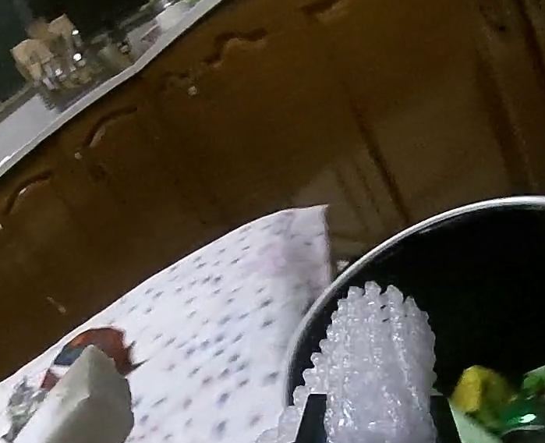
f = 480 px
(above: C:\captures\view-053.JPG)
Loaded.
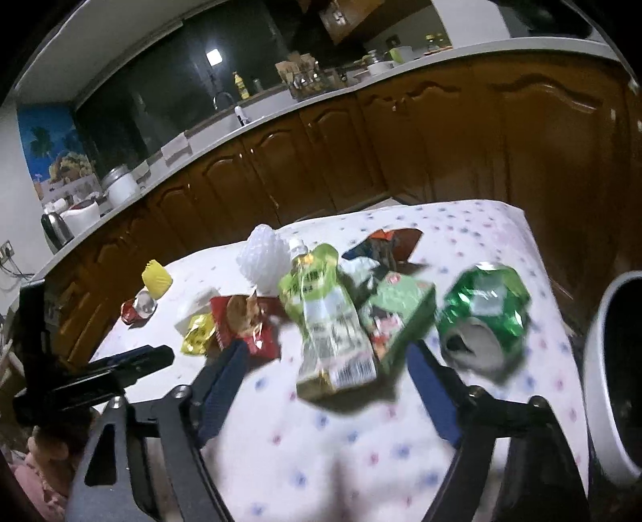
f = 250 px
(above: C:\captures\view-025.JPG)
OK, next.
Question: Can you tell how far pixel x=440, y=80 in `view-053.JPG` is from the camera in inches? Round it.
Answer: 25 inches

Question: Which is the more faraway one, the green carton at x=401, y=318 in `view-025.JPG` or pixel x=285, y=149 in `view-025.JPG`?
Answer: Pixel x=285, y=149 in `view-025.JPG`

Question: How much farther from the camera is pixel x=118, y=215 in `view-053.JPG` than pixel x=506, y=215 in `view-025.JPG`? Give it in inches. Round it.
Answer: 52 inches

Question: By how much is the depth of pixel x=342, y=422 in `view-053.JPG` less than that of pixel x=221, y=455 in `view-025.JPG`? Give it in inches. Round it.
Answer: 2 inches

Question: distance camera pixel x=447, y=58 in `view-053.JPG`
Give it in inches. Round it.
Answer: 24 inches

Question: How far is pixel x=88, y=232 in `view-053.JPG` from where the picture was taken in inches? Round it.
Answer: 61 inches

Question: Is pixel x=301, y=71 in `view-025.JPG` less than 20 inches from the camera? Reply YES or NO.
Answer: NO

